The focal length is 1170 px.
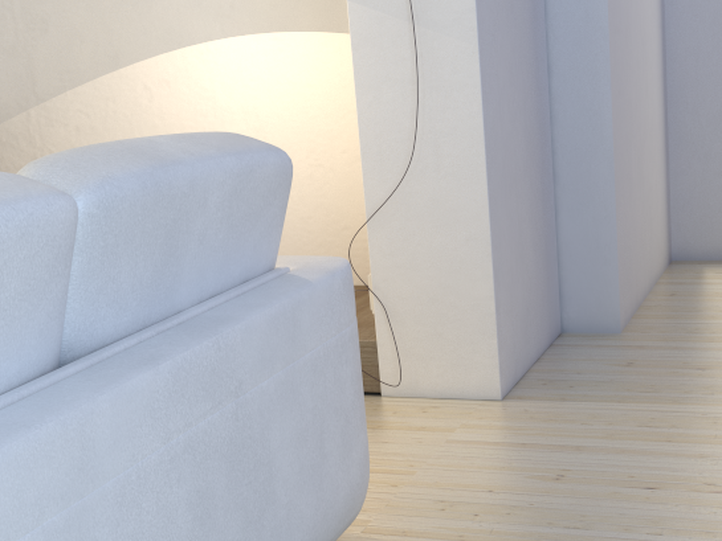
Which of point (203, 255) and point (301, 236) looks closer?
point (203, 255)

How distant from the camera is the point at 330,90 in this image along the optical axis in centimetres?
394

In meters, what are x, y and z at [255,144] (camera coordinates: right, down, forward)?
(-0.19, -0.22, 2.09)

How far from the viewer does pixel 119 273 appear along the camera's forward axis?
171cm

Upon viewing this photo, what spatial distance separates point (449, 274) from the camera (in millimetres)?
3145

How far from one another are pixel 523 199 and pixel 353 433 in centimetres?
136

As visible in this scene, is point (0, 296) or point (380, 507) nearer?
point (0, 296)

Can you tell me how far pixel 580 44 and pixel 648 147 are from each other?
78cm

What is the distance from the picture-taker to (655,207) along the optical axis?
438 cm

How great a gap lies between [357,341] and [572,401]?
104cm

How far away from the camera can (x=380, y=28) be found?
3077mm

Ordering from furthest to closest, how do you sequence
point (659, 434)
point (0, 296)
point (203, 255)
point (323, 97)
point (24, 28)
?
point (24, 28), point (323, 97), point (659, 434), point (203, 255), point (0, 296)

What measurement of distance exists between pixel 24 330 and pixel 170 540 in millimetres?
357

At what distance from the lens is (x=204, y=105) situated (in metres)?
4.13

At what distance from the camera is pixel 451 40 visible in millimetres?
3011

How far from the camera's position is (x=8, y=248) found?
1.45 metres

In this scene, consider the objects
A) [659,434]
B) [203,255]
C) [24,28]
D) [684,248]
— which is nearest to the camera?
[203,255]

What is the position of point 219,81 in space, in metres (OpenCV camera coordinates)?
(-0.49, -0.65, 4.09)

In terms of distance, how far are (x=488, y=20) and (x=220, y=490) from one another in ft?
5.63

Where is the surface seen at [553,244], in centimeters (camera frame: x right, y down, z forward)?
(61, -8, 371)

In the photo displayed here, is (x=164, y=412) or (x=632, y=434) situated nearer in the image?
(x=164, y=412)

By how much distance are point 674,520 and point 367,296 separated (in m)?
1.71

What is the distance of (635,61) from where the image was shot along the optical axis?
157 inches
